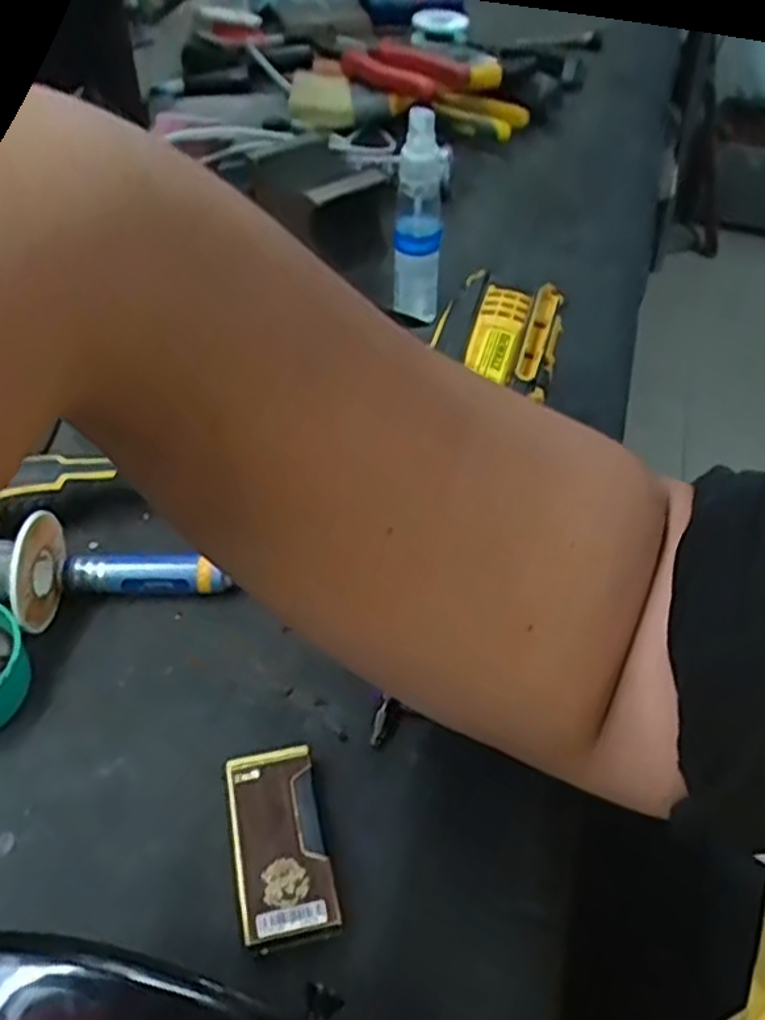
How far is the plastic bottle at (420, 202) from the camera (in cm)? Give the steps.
Opposite edges: (428, 108), (410, 319)
True size ≈ 13.2 cm
Apparent size = √((428 − 410)² + (319 − 108)²) = 212 px
Focal length ≈ 810 px
Distance = focal length × true size / apparent size = 810 × 13.2 / 212 = 50.4 cm
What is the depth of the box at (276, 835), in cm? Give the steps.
Opposite edges: (258, 752), (295, 941)
True size ≈ 7.3 cm
Apparent size = √((295 − 258)² + (941 − 752)²) = 193 px
Distance = focal length × true size / apparent size = 810 × 7.3 / 193 = 30.6 cm
